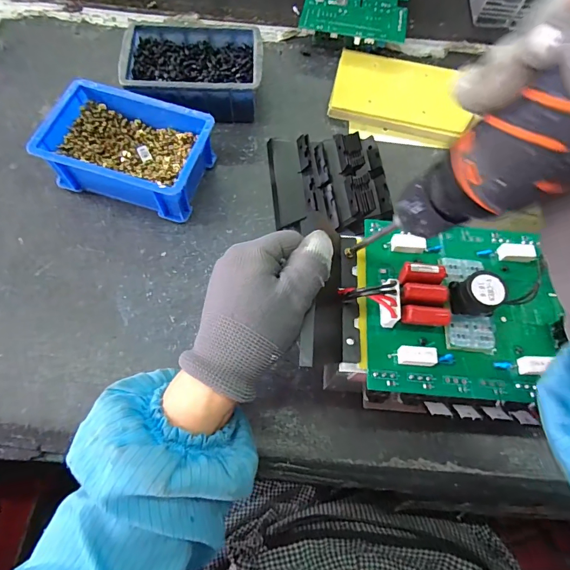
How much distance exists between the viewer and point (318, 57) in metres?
0.518

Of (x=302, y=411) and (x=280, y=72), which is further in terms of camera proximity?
(x=280, y=72)

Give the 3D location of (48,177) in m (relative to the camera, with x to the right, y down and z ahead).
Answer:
(-0.248, -0.114, 0.417)

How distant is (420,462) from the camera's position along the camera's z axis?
32.4 cm

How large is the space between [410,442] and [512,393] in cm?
10.8

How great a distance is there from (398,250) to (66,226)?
1.043 feet

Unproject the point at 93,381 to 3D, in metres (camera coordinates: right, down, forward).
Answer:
(-0.162, 0.082, 0.335)

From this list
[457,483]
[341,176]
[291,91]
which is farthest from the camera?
[291,91]

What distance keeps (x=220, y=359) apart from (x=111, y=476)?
0.271ft

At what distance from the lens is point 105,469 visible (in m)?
0.212

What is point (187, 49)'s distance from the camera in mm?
454

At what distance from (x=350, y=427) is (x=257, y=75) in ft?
1.189

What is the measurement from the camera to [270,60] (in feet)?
1.669

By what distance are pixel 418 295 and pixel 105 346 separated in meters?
0.265

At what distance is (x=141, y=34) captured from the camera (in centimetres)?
44.8

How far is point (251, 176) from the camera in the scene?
43.2cm

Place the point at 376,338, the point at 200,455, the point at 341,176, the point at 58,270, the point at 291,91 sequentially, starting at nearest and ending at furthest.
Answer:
the point at 200,455, the point at 376,338, the point at 58,270, the point at 341,176, the point at 291,91

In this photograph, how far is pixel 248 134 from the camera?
0.455m

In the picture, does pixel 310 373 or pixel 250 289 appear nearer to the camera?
pixel 250 289

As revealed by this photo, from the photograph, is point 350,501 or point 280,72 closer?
point 350,501

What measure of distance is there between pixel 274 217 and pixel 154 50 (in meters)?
0.236

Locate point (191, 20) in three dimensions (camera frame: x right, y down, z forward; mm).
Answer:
(-123, -348, 521)

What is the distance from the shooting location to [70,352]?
0.346 meters
